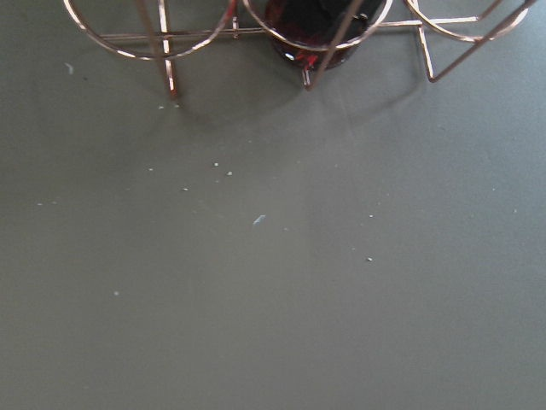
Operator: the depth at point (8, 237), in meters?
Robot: 0.241 m.
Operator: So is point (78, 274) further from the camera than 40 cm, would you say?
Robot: No.
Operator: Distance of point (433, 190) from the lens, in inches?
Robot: 11.0 in.
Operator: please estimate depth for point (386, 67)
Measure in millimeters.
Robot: 286 mm.
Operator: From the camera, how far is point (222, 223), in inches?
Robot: 10.2 in.
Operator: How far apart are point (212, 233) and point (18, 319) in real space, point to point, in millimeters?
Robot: 125 mm.
